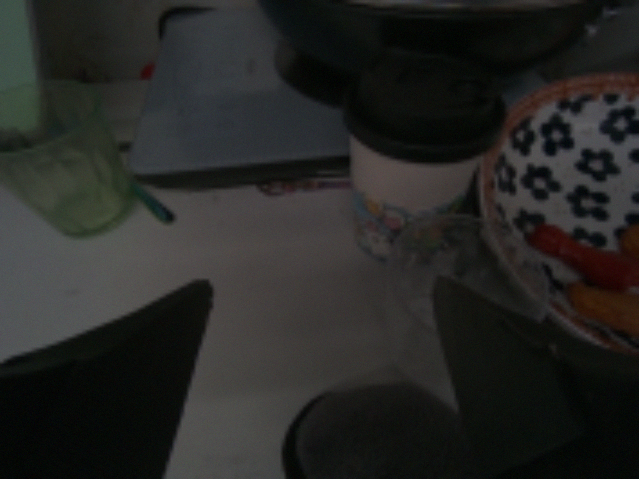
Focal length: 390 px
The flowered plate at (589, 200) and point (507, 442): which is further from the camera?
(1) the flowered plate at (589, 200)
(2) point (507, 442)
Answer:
(1) the flowered plate at (589, 200)
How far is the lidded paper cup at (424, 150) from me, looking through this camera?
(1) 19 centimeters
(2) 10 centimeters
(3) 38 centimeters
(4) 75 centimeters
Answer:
(1) 19 centimeters
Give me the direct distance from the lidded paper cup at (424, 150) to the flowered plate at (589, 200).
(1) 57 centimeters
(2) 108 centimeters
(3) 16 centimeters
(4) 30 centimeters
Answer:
(3) 16 centimeters
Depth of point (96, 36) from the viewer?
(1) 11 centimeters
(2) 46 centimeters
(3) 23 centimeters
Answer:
(2) 46 centimeters
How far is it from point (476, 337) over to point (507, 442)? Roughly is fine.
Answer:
3 centimeters
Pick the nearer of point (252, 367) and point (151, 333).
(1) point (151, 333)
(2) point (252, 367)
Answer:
(1) point (151, 333)
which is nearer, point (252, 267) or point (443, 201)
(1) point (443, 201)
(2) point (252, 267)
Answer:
(1) point (443, 201)
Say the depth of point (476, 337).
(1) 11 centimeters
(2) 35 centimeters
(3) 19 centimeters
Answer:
(1) 11 centimeters
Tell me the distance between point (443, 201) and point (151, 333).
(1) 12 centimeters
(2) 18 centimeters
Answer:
(2) 18 centimeters
